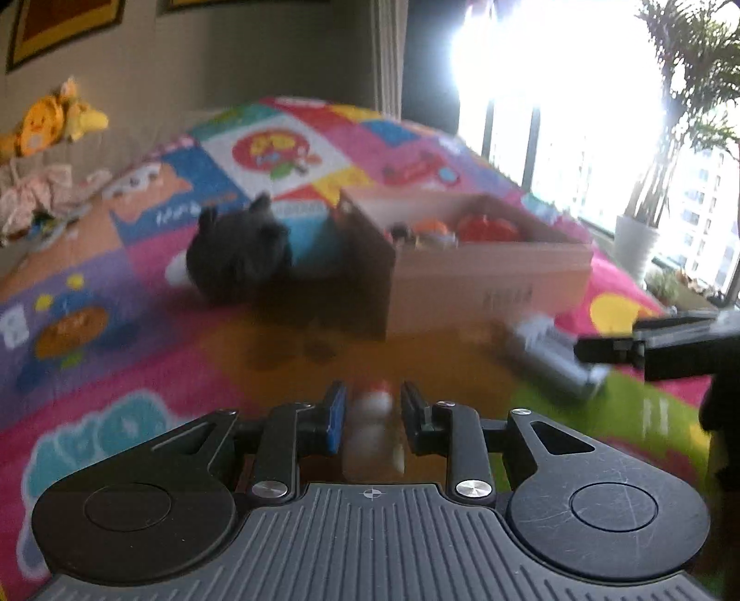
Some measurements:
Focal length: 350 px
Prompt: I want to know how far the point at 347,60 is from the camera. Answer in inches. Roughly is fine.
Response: Depth: 42in.

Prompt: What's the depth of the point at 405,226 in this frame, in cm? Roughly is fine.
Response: The depth is 38cm.

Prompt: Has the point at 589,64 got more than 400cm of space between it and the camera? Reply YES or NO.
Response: NO

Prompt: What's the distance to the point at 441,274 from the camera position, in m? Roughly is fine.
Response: It's about 0.23m away.

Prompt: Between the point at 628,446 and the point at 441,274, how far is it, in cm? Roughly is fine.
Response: My estimate is 17cm.

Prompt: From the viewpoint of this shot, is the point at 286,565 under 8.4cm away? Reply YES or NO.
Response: YES

